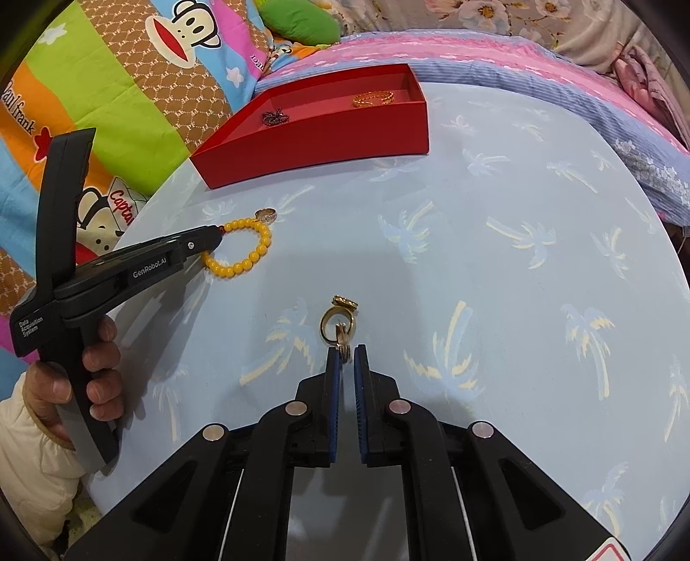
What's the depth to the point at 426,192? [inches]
7.1 in

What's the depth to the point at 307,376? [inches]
5.1 in

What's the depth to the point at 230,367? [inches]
5.5 in

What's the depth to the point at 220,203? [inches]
9.5 in

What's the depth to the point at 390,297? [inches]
5.6 in

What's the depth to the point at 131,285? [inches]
4.1 in

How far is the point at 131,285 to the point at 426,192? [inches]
7.8 in

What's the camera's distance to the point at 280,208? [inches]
8.3 in

